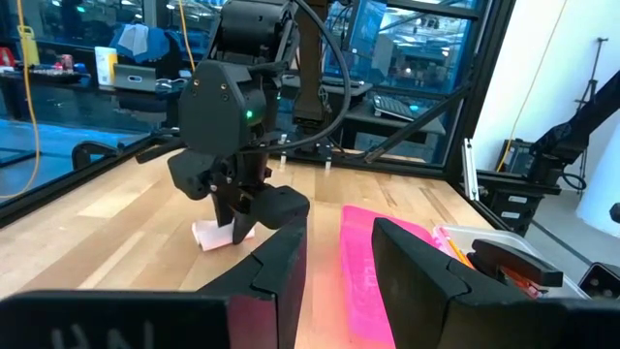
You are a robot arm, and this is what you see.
I need to know which is nearer the camera, the spot at pixel (307,209) or the spot at pixel (542,23). -> spot at pixel (307,209)
What depth would a depth sensor at the camera report for the spot at pixel (261,191), in inches? Roughly is fine. Leave out the unit. -> 14
Estimate depth: the spot at pixel (498,97). Use inches. Roughly is fine. Leave out the unit. -> 119
Tell which is farther away: the spot at pixel (133,287) or the spot at pixel (58,204). -> spot at pixel (58,204)
distance camera the spot at pixel (53,155)
Use inches. Roughly is fine. Leave out the unit. -> 96
Next, the distance between the spot at pixel (498,97) and the spot at pixel (133,287). Use inches. Roughly is fine. Leave out the unit. -> 137
Distance from the spot at pixel (58,204) to the spot at pixel (53,155), in inches? Roughly is fine. Leave out the unit. -> 103
